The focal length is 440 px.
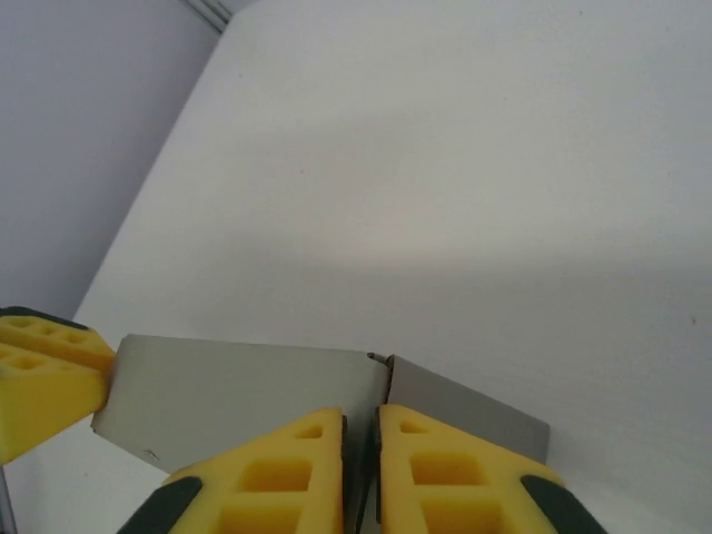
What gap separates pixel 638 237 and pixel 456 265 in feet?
0.262

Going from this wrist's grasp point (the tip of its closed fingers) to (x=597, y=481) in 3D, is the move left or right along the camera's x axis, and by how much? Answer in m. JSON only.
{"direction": "right", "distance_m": 0.081}

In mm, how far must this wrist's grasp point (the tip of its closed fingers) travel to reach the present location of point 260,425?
33

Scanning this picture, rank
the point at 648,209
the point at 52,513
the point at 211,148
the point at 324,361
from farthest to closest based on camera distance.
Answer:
the point at 211,148 > the point at 52,513 > the point at 648,209 > the point at 324,361

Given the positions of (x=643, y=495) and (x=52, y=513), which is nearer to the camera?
(x=643, y=495)

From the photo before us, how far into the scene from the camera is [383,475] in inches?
2.64

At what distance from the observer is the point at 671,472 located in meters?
0.137

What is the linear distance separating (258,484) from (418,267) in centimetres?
17.7

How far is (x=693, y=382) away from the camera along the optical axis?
0.467ft

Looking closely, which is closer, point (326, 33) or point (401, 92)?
point (401, 92)

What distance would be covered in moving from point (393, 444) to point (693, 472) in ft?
0.393

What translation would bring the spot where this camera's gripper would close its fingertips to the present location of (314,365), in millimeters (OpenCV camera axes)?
(-12, -11, 13)

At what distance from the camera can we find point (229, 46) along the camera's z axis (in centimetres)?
62.7

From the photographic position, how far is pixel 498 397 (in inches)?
7.11

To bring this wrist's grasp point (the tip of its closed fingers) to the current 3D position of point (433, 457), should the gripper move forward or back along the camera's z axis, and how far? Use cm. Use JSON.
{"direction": "back", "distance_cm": 2.2}

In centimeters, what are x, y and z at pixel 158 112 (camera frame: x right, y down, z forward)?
(-31.3, -24.0, 67.6)

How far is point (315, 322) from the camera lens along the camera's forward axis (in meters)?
0.271

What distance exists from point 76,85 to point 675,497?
2.451 feet

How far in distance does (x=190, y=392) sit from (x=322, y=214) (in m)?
0.191

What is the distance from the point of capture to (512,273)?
0.200 m

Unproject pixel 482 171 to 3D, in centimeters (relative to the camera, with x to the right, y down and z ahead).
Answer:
(6.7, -5.1, 23.5)

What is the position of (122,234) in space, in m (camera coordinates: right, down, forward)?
(-0.319, -0.044, 0.585)

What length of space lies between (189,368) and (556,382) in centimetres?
13.7

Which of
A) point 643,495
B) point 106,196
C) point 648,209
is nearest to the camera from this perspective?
point 643,495

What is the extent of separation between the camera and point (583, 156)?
0.201 metres

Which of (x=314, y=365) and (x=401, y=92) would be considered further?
(x=401, y=92)

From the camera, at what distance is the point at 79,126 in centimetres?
60.2
